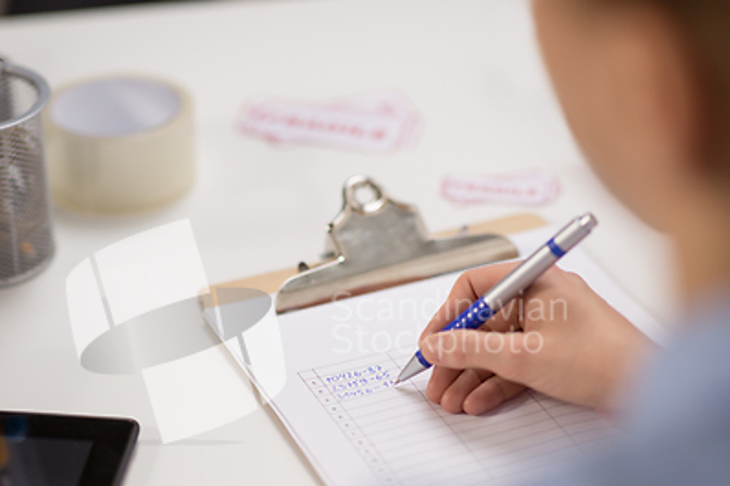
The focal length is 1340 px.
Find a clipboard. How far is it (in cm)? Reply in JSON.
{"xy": [376, 254], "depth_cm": 78.8}
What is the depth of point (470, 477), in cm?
65.8
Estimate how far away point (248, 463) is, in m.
0.684
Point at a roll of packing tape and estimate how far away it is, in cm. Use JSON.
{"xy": [120, 143], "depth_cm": 82.8}
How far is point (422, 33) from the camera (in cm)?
108.6
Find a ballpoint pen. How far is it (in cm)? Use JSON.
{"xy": [510, 287], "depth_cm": 70.5}
